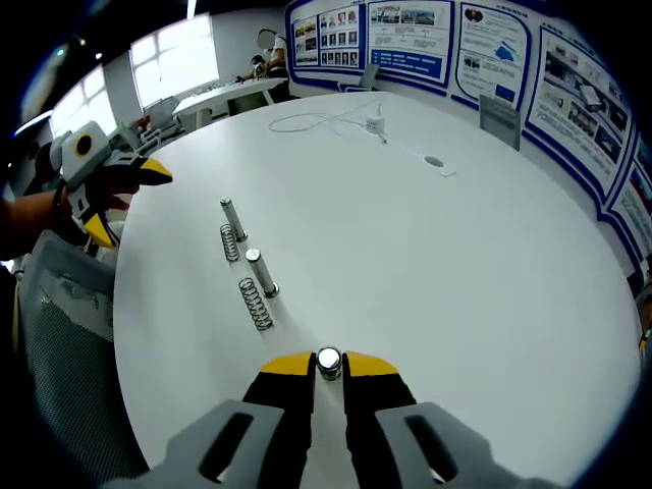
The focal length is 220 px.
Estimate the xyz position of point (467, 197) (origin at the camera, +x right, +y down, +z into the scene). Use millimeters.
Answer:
(226, -91, 293)

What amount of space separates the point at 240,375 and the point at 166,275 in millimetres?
159

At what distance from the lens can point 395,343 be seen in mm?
165

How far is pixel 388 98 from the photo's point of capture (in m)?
0.773

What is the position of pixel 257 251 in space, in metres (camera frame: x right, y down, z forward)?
(-0.054, -0.001, 0.155)

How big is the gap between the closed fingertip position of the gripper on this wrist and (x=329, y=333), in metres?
0.048

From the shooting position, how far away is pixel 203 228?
10.08 inches

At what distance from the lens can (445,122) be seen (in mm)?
577

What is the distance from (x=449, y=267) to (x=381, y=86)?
109.72 inches

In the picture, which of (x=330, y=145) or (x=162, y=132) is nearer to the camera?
(x=330, y=145)

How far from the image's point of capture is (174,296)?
0.628 feet

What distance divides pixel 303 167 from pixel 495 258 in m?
0.323

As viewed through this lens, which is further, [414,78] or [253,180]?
[414,78]

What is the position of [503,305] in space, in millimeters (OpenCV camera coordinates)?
(194, 59, 177)

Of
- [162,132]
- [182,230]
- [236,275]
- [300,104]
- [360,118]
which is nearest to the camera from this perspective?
[236,275]

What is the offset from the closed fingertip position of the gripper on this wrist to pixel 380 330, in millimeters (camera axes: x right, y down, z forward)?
(40, 5, 48)

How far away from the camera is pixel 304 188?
0.299m

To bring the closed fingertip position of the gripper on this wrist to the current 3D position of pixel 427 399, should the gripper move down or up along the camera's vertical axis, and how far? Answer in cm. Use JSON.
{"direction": "down", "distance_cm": 5.8}

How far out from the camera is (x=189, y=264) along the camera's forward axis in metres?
0.219

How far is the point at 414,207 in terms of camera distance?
27.2 cm

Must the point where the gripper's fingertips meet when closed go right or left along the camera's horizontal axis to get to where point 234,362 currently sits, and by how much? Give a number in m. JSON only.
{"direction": "left", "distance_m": 0.085}

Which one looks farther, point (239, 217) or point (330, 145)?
point (330, 145)

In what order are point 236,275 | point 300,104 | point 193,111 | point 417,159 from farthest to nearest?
point 193,111 > point 300,104 > point 417,159 > point 236,275

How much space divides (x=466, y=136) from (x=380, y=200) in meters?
0.520

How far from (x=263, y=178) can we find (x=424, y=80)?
2.324 metres

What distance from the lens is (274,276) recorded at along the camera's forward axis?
0.685 feet

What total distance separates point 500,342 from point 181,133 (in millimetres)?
4475
